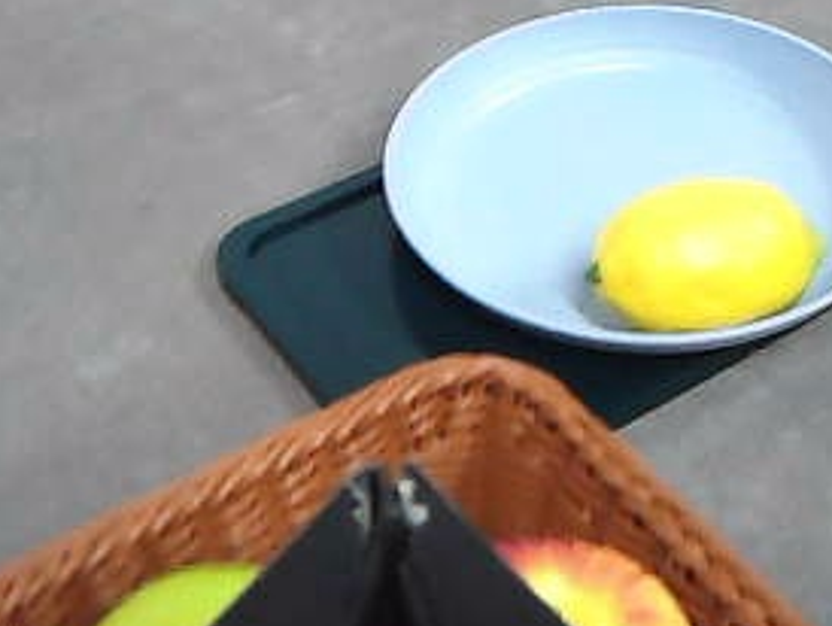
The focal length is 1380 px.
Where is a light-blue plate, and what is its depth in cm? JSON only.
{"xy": [563, 113], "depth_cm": 60.7}
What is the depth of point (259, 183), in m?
0.590
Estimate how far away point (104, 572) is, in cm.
37.9
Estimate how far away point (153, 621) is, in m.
0.342
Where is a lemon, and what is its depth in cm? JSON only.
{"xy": [705, 250], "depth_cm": 46.3}
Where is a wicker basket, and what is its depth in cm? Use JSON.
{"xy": [496, 429], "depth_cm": 41.9}
